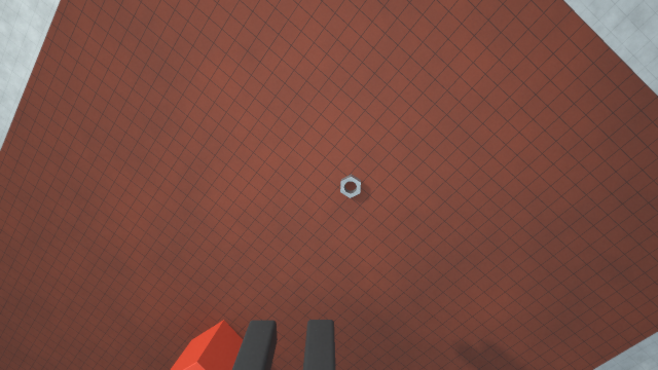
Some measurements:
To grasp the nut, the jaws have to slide right.
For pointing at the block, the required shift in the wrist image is down.
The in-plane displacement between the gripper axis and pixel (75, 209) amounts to 23.2 centimetres left and 0.0 centimetres up.
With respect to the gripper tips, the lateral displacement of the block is 9.3 centimetres left.
